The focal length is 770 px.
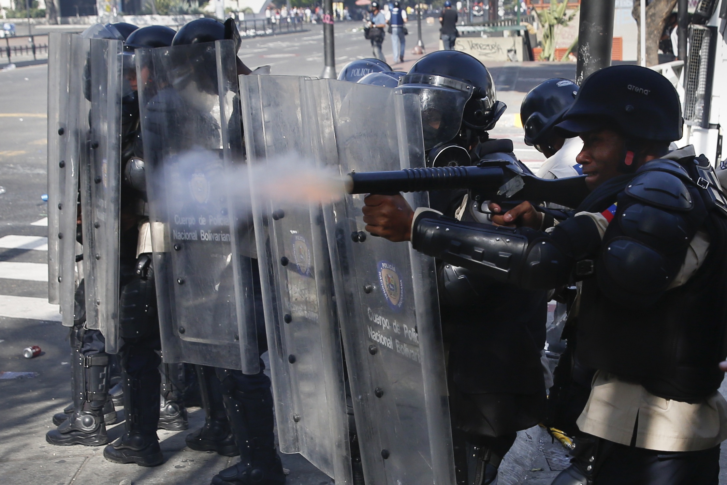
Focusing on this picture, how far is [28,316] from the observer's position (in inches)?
242

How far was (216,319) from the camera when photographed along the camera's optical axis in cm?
330

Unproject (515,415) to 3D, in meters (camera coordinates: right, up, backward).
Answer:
(0.48, -0.54, -2.39)

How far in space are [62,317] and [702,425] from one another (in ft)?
9.78

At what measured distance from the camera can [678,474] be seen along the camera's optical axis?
2084 millimetres

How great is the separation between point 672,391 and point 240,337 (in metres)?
1.77

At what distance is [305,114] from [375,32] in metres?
21.7

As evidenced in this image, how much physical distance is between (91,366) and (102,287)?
747mm

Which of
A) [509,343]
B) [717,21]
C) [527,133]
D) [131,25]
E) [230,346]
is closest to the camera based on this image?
[509,343]

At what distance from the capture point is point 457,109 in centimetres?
268

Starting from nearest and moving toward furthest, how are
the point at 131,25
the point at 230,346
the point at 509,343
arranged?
the point at 509,343 < the point at 230,346 < the point at 131,25

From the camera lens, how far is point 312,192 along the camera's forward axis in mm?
2330

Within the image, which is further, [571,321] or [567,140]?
[567,140]

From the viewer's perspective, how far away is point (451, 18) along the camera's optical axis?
896 inches

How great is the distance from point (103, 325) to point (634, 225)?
2.52m

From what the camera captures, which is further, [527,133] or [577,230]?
[527,133]

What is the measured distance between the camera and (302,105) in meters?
2.36

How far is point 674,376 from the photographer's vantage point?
79.0 inches

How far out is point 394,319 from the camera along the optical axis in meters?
2.26

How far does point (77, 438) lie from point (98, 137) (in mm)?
1619

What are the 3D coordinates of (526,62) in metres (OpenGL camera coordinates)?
(4.92, 5.43, -23.16)

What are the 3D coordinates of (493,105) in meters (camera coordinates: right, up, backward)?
(0.48, 0.51, -2.82)

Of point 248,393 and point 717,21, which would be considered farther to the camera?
point 717,21
